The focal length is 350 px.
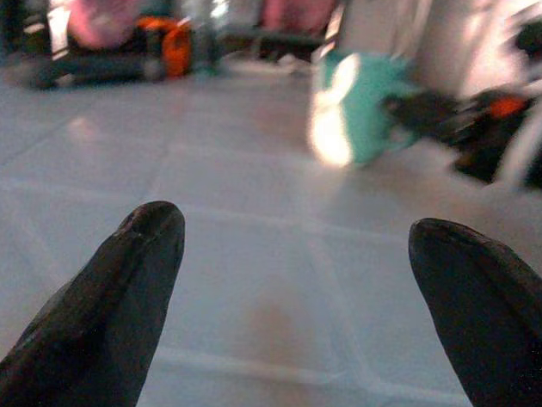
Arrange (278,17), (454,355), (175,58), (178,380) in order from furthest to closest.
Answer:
(278,17) → (175,58) → (178,380) → (454,355)

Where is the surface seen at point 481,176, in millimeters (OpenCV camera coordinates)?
(130, -16, 215)

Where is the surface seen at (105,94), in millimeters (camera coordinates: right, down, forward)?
(-211, -139, 448)

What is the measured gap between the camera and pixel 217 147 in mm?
334

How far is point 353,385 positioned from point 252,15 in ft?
2.781

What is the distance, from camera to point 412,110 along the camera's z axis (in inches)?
9.86

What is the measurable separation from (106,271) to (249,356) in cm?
8.8

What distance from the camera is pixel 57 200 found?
21.8 centimetres

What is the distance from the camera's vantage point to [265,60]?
79.1 cm

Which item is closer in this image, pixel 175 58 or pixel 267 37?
pixel 175 58

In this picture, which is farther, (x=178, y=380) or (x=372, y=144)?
(x=372, y=144)

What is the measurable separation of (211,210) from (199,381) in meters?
0.123

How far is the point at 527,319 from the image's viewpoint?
60 millimetres

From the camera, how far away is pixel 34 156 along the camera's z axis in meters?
0.269

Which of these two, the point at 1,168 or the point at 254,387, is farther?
the point at 1,168

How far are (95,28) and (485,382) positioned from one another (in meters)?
0.614

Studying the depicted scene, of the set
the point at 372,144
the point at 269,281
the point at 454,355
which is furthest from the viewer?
the point at 372,144

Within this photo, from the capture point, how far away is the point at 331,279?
0.605 ft

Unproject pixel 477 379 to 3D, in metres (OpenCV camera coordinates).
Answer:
(0.042, 0.036, 0.071)

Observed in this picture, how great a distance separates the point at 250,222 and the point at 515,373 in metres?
0.174

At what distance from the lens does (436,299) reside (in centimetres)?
8.6

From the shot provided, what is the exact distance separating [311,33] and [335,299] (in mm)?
898

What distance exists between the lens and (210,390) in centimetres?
12.2
